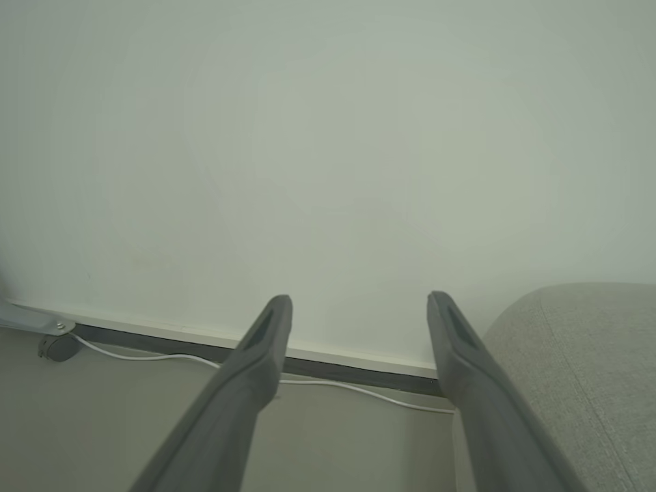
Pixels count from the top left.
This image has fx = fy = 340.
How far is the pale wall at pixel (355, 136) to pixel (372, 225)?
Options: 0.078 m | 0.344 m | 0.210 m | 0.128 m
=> 0.128 m
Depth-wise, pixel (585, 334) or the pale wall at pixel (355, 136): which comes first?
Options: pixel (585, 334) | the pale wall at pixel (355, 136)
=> pixel (585, 334)
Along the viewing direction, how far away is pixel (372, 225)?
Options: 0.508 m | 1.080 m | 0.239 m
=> 0.508 m
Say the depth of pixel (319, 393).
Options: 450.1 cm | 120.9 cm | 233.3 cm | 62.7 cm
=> 62.7 cm
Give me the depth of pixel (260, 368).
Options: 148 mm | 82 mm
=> 82 mm
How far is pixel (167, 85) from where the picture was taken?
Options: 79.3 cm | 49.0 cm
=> 49.0 cm
